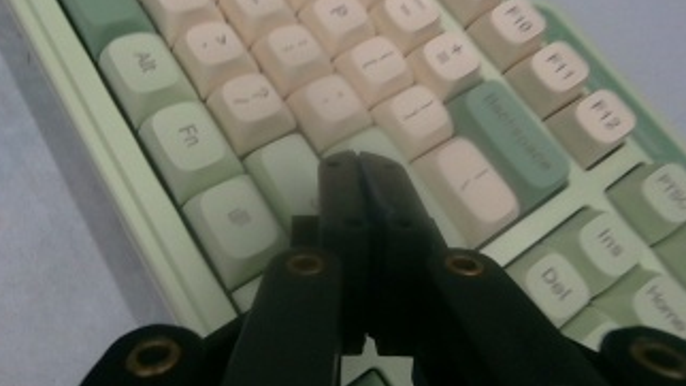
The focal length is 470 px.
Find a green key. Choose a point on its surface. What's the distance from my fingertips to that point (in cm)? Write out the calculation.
Where the fingertips would meet: pixel (355, 206), depth ≈ 11.2 cm
Green key: pixel (493, 120), depth ≈ 12.5 cm
Forward = object depth − fingertip depth = 12.5 − 11.2 = 1.3 cm
Right of the fingertips ≈ 3.8 cm
Down from the fingertips ≈ -2.2 cm
Total distance = √(forward² + right² + down²) = √(1.3² + 3.8² + (-2.2)²) = 4.6 cm
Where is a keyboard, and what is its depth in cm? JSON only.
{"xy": [254, 45], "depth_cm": 12.7}
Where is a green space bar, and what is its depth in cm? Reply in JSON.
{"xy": [99, 1], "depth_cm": 12.1}
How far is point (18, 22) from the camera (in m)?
0.129
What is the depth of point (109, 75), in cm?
11.8
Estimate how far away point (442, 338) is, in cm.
6.7
